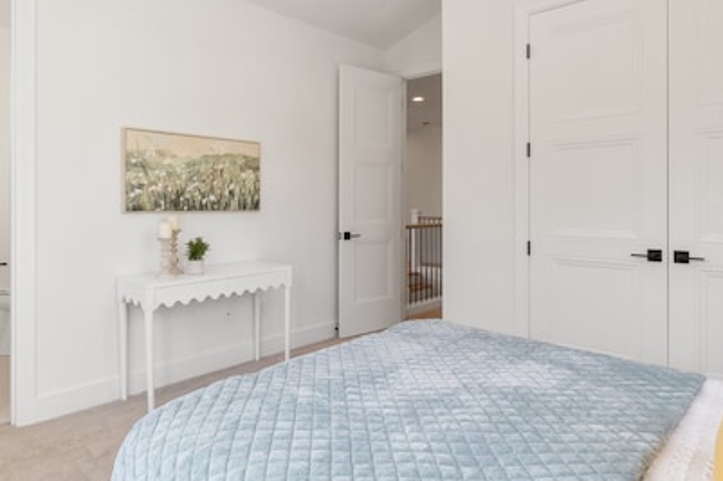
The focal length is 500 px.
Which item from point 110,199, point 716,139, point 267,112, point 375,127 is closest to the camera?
point 716,139

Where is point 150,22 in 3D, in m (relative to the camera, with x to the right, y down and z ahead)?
(-1.36, -1.40, 3.09)

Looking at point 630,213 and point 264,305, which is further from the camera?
point 264,305

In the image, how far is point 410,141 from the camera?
29.7ft

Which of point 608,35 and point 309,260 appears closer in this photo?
point 608,35

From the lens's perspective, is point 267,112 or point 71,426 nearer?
point 71,426

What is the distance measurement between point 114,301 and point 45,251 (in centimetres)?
50

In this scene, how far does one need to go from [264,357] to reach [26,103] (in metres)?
2.35

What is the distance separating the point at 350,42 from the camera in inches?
175

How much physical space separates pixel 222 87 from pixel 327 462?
3079 millimetres

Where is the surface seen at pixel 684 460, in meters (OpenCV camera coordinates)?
(0.70, 0.48, 1.16)

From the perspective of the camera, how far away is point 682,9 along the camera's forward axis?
8.43 ft

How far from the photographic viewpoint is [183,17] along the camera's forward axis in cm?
326

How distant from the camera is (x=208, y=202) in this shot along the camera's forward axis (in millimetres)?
3469

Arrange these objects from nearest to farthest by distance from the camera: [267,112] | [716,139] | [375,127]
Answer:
[716,139] < [267,112] < [375,127]

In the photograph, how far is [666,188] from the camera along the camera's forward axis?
2.68m

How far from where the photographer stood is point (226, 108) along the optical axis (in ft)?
11.7

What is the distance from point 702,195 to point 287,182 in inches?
107

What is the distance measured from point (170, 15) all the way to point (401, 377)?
2.86 meters

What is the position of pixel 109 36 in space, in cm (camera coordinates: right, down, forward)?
(-153, -123, 291)

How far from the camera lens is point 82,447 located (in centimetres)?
246

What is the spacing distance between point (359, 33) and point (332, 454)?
159 inches

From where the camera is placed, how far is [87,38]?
282 centimetres
